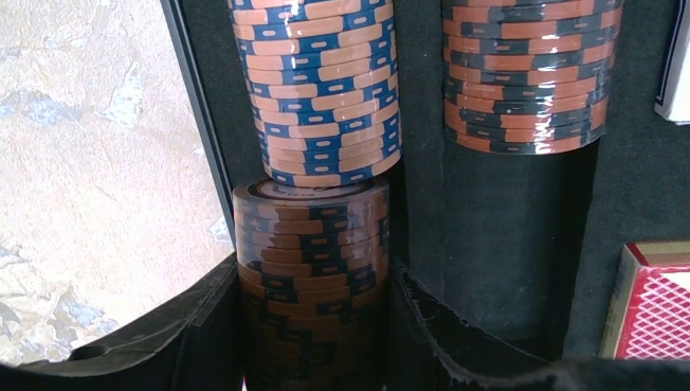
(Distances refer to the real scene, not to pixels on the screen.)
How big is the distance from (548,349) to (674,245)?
6.5 centimetres

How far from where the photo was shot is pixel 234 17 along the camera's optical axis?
0.104 m

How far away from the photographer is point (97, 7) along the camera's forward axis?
0.538ft

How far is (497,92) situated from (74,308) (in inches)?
9.92

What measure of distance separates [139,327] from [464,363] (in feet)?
0.189

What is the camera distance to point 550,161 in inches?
5.70

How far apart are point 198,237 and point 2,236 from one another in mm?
104

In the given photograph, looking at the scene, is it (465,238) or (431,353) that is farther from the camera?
(465,238)

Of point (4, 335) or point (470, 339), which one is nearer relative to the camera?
point (470, 339)

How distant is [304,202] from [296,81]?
2.7 centimetres

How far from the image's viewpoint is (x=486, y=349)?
0.076 m

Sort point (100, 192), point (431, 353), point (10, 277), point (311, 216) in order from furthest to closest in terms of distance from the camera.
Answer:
1. point (10, 277)
2. point (100, 192)
3. point (311, 216)
4. point (431, 353)

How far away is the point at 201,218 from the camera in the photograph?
211 mm

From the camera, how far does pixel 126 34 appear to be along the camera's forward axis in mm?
168

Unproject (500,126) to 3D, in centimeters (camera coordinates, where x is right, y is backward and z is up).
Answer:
(3.6, -10.5, 1.6)

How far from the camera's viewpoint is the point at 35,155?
200 mm

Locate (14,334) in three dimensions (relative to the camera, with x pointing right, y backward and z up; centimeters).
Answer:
(-19.6, -26.7, -8.2)

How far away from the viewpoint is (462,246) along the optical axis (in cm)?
16.6

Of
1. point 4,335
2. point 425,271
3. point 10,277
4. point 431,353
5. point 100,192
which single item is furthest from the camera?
point 4,335

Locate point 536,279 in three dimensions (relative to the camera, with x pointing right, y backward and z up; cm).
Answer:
(7.2, -17.2, -3.1)

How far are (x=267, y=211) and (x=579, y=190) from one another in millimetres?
93

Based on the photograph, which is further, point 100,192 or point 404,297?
point 100,192

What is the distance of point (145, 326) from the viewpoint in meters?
0.083
